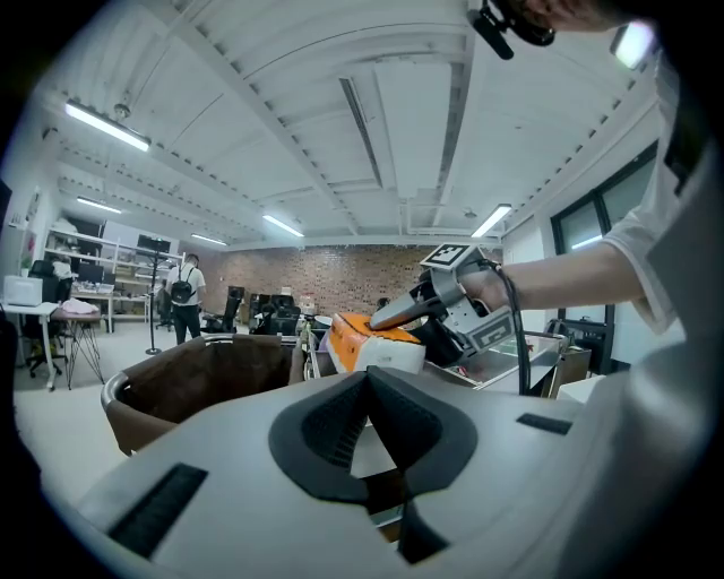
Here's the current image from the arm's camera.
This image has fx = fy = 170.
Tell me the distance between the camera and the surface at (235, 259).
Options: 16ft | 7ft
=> 16ft
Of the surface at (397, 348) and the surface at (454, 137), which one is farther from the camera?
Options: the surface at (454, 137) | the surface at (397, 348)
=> the surface at (454, 137)
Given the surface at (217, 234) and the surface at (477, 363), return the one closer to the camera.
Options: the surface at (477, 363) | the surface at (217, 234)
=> the surface at (477, 363)
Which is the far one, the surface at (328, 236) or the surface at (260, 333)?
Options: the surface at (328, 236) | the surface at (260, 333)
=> the surface at (328, 236)
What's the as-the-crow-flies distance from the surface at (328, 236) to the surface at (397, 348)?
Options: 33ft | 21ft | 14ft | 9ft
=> 14ft
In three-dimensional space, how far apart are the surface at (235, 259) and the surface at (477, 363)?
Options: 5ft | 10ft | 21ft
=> 21ft
